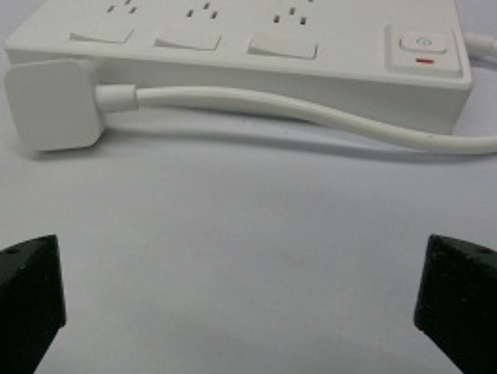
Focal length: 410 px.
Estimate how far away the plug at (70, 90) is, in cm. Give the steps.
Real size ≈ 3.5 cm
Opposite edges: (67, 58), (76, 146)
Size in pixels = √((76 − 67)² + (146 − 58)²) = 88 px
Depth = focal length × real size ÷ size in pixels = 410 × 3.5 ÷ 88 = 16.3 cm
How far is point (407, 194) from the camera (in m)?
0.157
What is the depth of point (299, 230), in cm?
15.0
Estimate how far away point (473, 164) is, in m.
0.164
